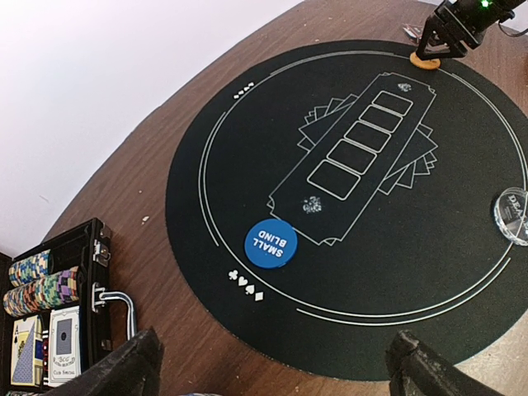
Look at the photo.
the black case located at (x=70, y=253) left/right from fingers	left: 269 millimetres
the poker chip located at (x=50, y=292) left/right of gripper	left
TCP to the black case along tool axis	181 millimetres
